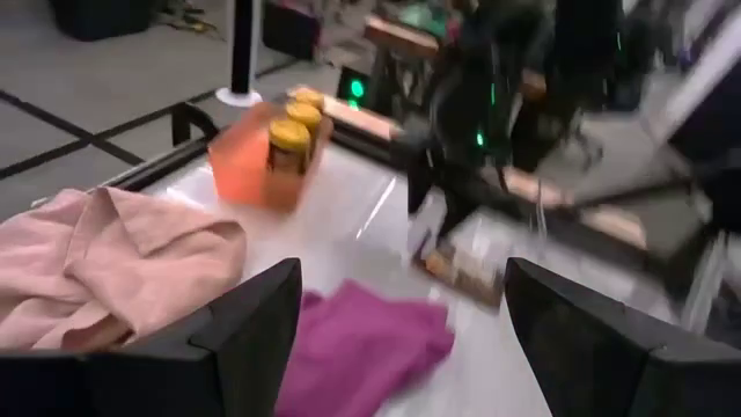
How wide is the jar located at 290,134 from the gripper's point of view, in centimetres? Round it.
4 centimetres.

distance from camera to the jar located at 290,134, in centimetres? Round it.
45 centimetres.

